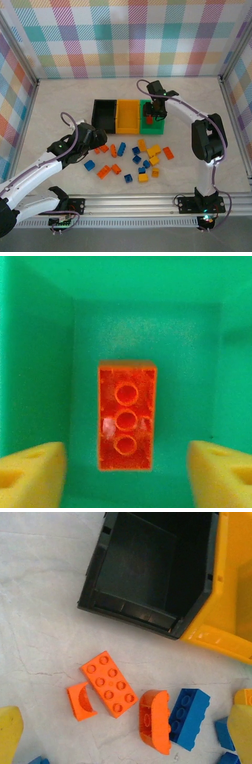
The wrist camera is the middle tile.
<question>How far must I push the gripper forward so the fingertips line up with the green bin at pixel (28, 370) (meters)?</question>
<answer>0.028 meters.</answer>
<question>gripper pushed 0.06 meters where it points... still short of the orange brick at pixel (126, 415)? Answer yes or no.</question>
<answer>No.</answer>
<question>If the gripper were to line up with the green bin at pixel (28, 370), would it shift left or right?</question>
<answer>Left.</answer>
